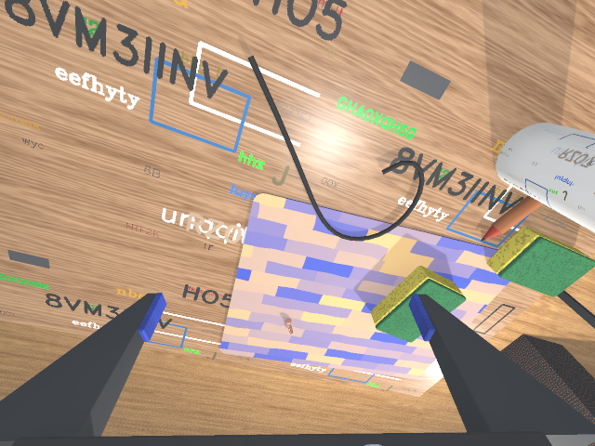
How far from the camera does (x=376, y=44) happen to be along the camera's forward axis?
0.227 m

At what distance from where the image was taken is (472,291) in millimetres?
389

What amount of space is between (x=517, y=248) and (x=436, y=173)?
0.150 meters

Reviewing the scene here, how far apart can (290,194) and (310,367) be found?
0.352 metres

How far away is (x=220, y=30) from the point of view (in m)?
0.219

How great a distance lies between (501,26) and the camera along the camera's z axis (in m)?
0.223

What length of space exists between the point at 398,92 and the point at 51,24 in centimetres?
29.7

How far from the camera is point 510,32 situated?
0.226m

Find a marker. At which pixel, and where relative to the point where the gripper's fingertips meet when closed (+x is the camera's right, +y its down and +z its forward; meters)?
(512, 217), offset (0.255, -0.035, 0.206)

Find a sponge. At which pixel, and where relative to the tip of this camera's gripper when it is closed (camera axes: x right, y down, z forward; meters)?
(397, 300), offset (0.141, 0.077, 0.261)

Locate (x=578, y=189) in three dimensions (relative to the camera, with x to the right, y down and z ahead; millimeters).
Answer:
(214, -26, 201)

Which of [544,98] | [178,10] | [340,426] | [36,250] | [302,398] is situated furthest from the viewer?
[340,426]

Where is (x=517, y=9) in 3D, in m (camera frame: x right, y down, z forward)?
(0.181, -0.176, 0.218)

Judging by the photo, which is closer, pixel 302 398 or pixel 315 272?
pixel 315 272

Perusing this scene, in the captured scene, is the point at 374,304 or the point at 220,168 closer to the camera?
the point at 220,168

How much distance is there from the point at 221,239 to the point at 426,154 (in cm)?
25.3

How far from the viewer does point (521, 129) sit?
0.870 feet

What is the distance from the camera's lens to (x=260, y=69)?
0.234 metres

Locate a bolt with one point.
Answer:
[289,325]

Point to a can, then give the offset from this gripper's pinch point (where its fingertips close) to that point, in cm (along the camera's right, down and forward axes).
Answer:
(553, 168), offset (21.8, -7.5, 11.8)

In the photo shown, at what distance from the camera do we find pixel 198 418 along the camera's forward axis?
2.186 m
